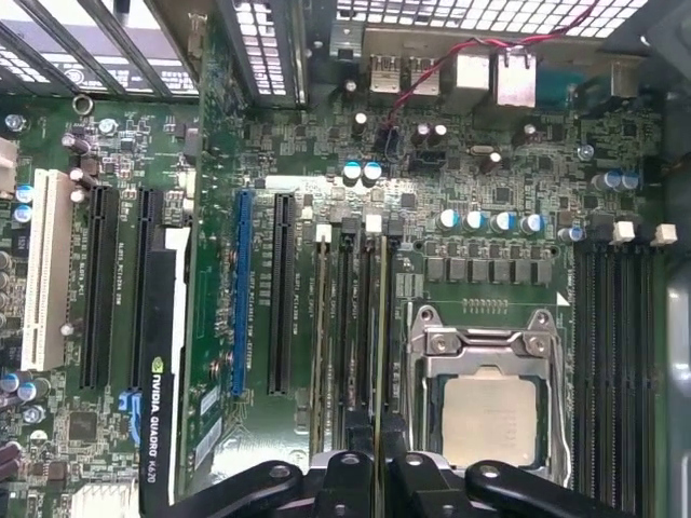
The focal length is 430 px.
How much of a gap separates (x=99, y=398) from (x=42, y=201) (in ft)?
0.295

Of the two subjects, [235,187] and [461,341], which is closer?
[235,187]

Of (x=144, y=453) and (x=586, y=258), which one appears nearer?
(x=144, y=453)

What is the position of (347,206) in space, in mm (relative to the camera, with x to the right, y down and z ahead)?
(2, -27, 198)

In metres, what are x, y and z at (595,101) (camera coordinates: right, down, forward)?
(0.117, -0.076, 0.197)

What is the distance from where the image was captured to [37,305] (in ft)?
0.583

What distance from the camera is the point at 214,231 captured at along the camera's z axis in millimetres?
144

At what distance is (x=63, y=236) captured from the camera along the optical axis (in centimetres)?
18.6

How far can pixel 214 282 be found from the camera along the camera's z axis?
0.147 metres

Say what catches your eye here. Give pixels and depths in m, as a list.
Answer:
- motherboard (325, 139): 0.203 m
- processor socket (491, 417): 0.192 m

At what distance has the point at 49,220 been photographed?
0.180 m

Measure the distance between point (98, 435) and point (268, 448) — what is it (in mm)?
76

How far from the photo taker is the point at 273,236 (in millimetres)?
191

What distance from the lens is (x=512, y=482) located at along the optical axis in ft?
0.337

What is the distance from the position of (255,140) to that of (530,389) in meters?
0.171

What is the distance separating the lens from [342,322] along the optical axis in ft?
0.643

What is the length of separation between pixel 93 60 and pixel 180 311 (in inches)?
4.50

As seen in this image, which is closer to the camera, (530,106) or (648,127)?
(530,106)
